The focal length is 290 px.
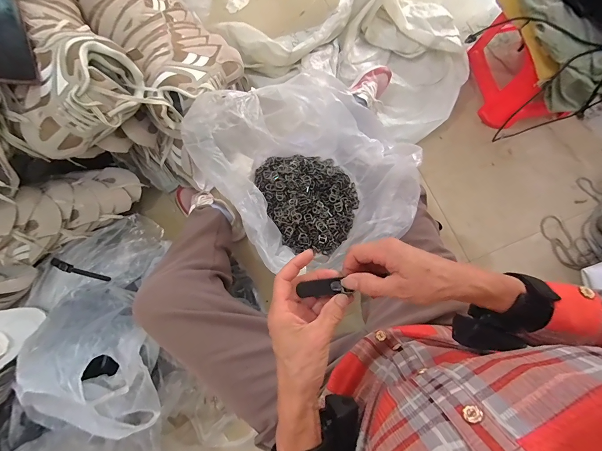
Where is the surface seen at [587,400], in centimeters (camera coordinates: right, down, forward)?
(17.2, 10.5, 17.2)

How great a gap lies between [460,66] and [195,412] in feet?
4.032

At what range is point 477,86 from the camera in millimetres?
953

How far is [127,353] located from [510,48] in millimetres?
1422

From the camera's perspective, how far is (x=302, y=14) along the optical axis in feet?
3.339

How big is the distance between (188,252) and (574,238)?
1.097m

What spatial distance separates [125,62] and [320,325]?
546 millimetres

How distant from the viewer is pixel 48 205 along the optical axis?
0.635 meters

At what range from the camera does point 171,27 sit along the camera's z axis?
600mm

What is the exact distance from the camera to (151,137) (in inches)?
26.32

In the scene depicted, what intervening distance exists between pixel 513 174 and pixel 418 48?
19.97 inches

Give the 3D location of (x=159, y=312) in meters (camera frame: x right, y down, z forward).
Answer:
(-0.202, 0.124, 0.409)

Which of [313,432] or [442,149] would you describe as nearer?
[313,432]

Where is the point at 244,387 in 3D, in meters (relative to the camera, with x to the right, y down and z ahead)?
(-0.077, 0.218, 0.386)

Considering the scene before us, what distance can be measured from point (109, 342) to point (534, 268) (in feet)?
3.555

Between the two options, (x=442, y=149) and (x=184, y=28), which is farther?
(x=442, y=149)

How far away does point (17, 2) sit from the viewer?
49.3cm

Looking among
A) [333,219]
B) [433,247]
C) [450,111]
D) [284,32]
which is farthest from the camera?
[284,32]

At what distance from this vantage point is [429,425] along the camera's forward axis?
0.663 ft

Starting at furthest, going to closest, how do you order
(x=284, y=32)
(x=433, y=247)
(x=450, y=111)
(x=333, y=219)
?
(x=284, y=32) → (x=450, y=111) → (x=333, y=219) → (x=433, y=247)

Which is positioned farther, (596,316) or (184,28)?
(184,28)

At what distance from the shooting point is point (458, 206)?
0.879 metres

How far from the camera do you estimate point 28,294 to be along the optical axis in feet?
2.123
